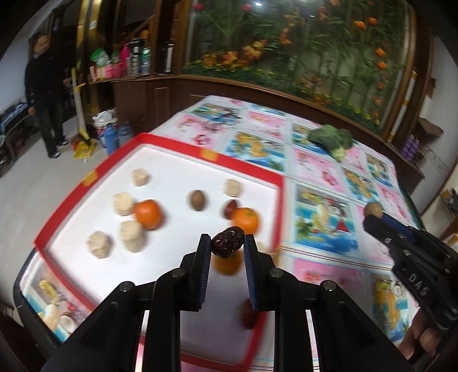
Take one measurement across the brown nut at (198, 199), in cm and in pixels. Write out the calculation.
Physical span ≈ 2.4 cm
Edge pixels: (198, 190), (198, 210)
Span in pixels = 210 - 190 = 20 px
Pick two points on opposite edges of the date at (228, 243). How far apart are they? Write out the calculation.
Physical span ≈ 1.7 cm
Edge pixels: (221, 232), (234, 252)
Span in pixels = sqrt((234 - 221)^2 + (252 - 232)^2) = 24 px
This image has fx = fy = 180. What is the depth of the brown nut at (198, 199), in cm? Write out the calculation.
Depth = focal length * physical span / span in pixels = 180 * 2.4 / 20 = 21.6 cm
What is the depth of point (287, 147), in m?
0.395
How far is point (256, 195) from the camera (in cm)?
25.5
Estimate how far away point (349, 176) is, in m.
0.362
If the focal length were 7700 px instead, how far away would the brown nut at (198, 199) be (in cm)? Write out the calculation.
Depth = focal length * physical span / span in pixels = 7700 * 2.4 / 20 = 924.0 cm
